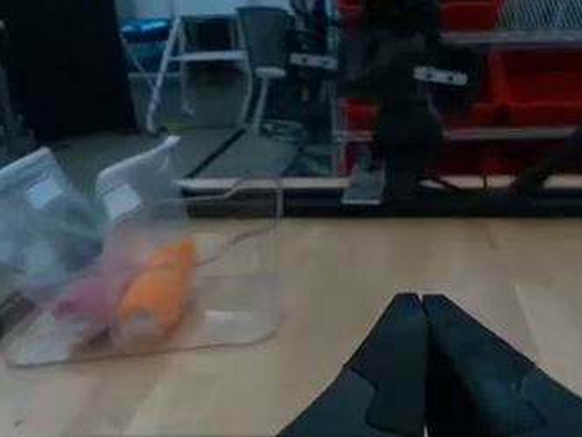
Is it the spot at pixel <222, 204> or the spot at pixel <393, 73> that's closer to the camera?
spot at pixel <393, 73>

Judging from the image, how far is the spot at pixel <393, 73> from the spot at pixel <147, 94> (cm)? Just the number.
485.6

depth from camera for the spot at pixel <483, 345>
Use cm. Just the number.
7.8

How far does the camera sit from the spot at pixel <540, 351> (cm)? Just the number.
44.6

Report the depth value at the spot at pixel <291, 303>. Use cm. Just the number.
56.0

Next, the distance between the spot at pixel <483, 345> and the spot at pixel <540, 351>. Use cm. Just the number.
41.9

Roughly how far is the spot at pixel <467, 188> from the spot at pixel <222, 204> in the actual scene (cm)? Just the number.
34.2

At what distance from the camera does the spot at pixel <467, 188> appear (cm)? Just the number.
77.9

